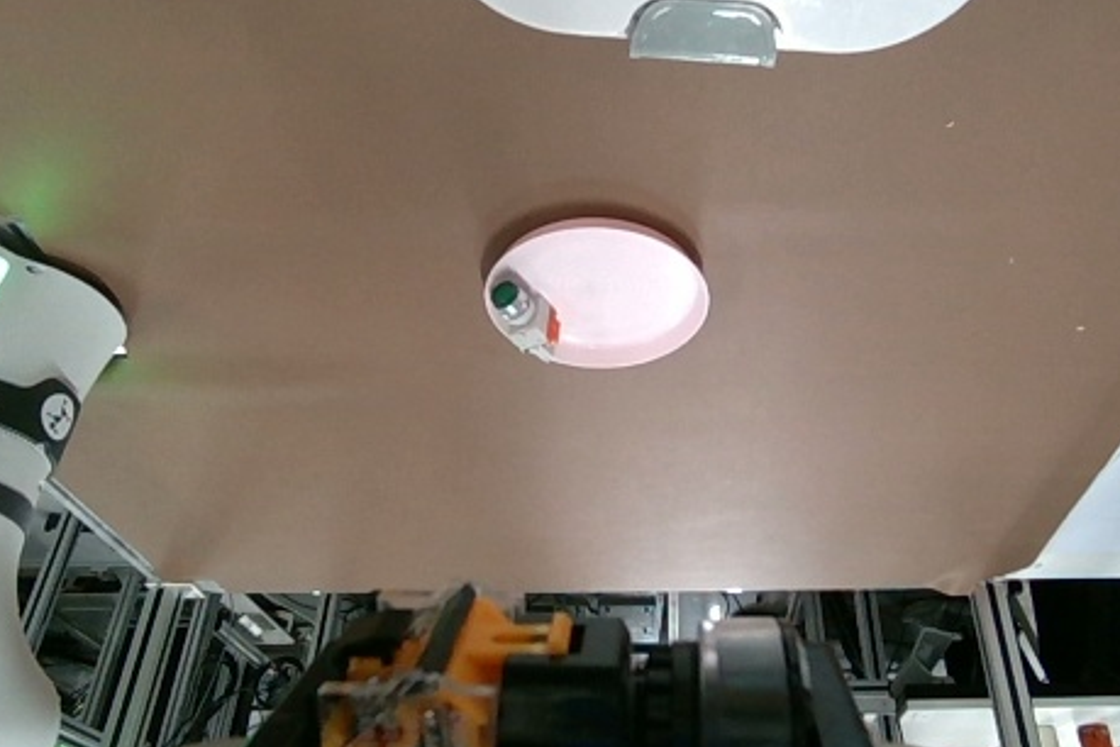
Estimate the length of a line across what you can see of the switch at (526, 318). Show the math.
Actual size ≈ 7.6 cm
Opposite edges: (492, 285), (555, 347)
Size in the image = √((555 − 492)² + (347 − 285)²) = 88 px
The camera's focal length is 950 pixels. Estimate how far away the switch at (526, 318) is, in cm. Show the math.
Depth = focal length × actual size ÷ size in the image = 950 × 7.6 ÷ 88 = 82.0 cm
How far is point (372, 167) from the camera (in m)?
0.670
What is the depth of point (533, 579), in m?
1.279
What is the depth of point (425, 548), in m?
1.199
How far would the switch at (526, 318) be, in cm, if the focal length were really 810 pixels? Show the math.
Depth = focal length × actual size ÷ size in the image = 810 × 7.6 ÷ 88 = 70.0 cm
